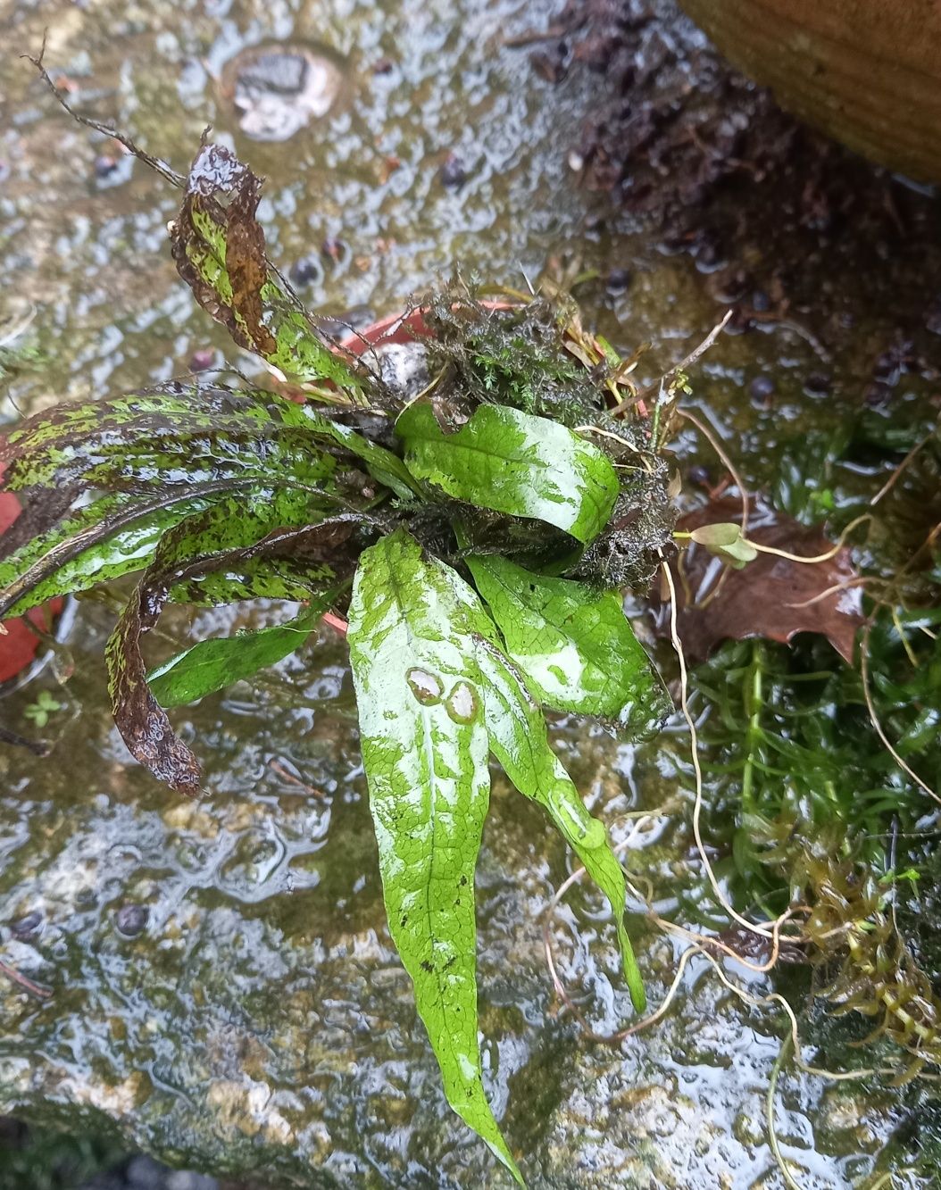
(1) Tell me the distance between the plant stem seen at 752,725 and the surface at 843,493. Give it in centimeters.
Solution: 7.3 centimeters
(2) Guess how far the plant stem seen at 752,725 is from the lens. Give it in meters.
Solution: 0.267 meters
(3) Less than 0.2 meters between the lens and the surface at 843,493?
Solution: No
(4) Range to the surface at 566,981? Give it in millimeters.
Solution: 260 millimeters
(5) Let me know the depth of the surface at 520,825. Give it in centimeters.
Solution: 27.3 centimeters
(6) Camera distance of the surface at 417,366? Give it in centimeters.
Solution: 26.0 centimeters
